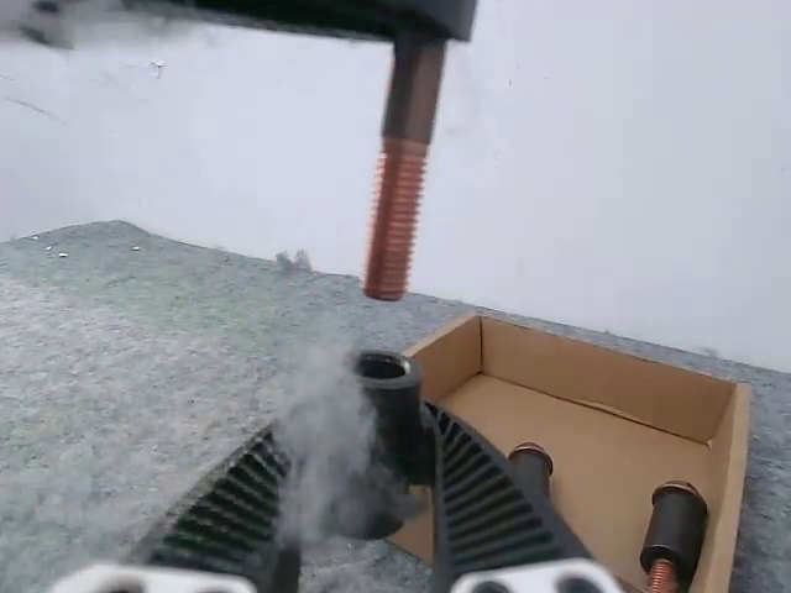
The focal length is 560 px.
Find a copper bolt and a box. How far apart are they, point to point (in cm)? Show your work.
Copper bolt: pixel (418, 56), depth ≈ 9.6 cm
Box: pixel (624, 423), depth ≈ 30.0 cm
Difference across the image ≈ 15.8 cm
Depth difference = 30.0 - 9.6 = 20.4 cm
Straight-line distance = sqrt(difference across the image^2 + depth difference^2) = sqrt(15.8^2 + 20.4^2) = 25.8 cm
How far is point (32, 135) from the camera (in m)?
0.662
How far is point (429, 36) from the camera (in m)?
0.096
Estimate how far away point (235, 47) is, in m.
0.496
